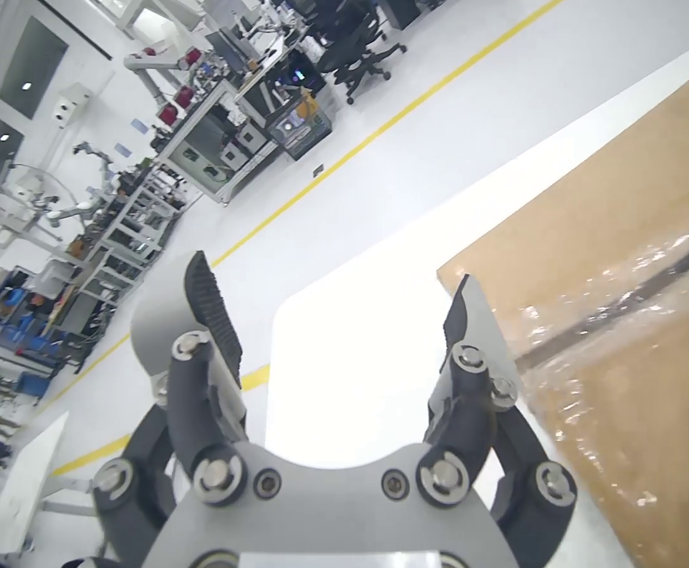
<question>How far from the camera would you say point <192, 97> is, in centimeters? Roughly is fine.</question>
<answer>329 centimeters, roughly.</answer>
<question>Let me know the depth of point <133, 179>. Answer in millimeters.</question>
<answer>Its depth is about 4459 millimeters.</answer>
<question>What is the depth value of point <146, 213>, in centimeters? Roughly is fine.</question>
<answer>I'd say 441 centimeters.</answer>
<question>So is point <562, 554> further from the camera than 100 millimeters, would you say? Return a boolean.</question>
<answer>true</answer>
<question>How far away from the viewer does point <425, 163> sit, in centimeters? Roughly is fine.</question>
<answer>That's 164 centimeters.</answer>
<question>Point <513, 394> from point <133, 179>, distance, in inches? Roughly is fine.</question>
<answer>It comes to 227 inches.</answer>
